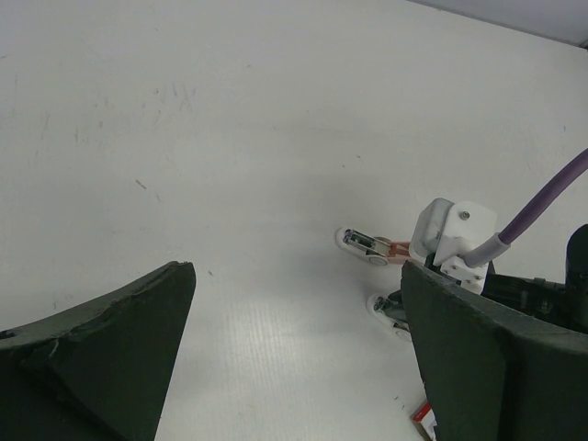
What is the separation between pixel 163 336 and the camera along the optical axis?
119 mm

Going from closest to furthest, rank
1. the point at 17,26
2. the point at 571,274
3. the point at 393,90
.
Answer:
1. the point at 571,274
2. the point at 17,26
3. the point at 393,90

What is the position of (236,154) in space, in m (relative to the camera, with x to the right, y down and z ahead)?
(-0.064, -0.077, 0.401)

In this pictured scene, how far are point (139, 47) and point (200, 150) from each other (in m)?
0.137

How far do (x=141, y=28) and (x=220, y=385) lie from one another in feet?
1.281

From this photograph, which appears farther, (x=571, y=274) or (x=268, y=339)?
(x=268, y=339)

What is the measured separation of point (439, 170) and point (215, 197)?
1.040 ft

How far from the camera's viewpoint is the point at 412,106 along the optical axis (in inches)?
20.48

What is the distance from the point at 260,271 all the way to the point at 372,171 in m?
0.199

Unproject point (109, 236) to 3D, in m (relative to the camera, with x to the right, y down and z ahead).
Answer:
(-0.172, 0.012, 0.334)

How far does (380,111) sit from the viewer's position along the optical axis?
19.51 inches

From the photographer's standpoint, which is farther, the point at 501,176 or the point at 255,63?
the point at 501,176

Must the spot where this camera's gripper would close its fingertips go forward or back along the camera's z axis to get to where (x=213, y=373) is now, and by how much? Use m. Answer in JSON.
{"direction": "forward", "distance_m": 0.183}

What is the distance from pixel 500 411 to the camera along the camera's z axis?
2.95 inches

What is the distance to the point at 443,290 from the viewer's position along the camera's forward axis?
0.348 feet

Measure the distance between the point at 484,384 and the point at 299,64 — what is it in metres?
0.458

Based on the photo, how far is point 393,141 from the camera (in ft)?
1.604

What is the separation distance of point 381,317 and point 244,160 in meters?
0.234

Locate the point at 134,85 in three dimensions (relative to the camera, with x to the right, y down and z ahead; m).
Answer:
(-0.171, -0.147, 0.382)

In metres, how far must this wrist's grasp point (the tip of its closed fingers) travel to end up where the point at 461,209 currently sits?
0.143

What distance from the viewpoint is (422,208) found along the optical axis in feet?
1.558

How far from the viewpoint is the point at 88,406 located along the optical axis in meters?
0.078

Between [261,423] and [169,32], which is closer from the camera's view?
[261,423]

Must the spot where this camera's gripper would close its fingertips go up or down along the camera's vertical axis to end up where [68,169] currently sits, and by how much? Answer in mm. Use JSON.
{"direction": "up", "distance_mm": 69}

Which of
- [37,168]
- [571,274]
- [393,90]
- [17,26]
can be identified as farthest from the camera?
[393,90]

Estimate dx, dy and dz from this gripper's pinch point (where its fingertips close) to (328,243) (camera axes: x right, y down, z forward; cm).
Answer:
(3.9, 0.4, 26.2)

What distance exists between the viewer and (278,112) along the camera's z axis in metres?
0.437
